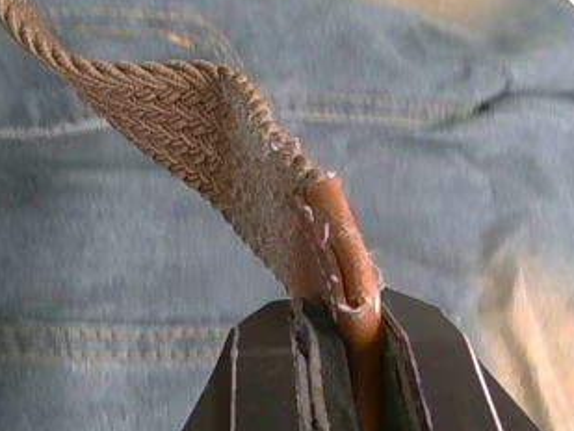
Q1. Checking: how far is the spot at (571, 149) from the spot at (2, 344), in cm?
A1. Close to 31.8 centimetres.

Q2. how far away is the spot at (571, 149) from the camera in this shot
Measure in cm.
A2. Looks like 39.2 centimetres.

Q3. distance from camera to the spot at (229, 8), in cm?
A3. Roughly 27.7 centimetres from the viewpoint.

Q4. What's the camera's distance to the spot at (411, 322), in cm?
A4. Roughly 7.9 centimetres.

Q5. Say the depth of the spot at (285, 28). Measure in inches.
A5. Roughly 11.3 inches.

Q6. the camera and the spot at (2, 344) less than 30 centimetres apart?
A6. yes

